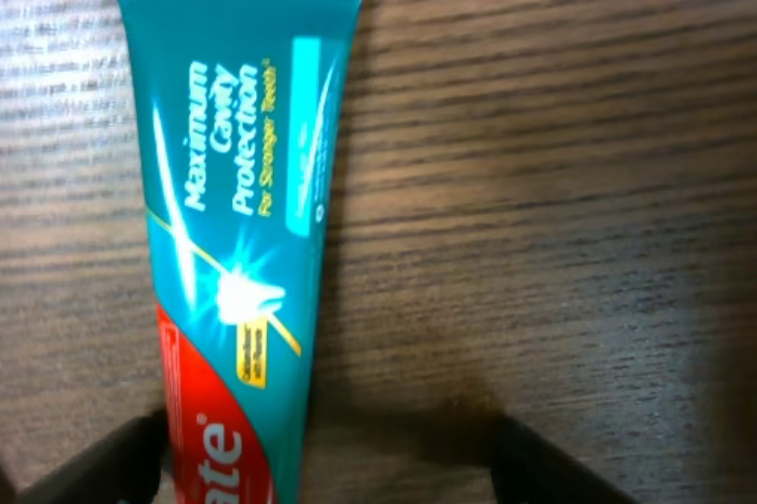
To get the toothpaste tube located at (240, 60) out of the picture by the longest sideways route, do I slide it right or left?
right
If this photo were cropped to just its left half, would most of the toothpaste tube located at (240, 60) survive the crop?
yes
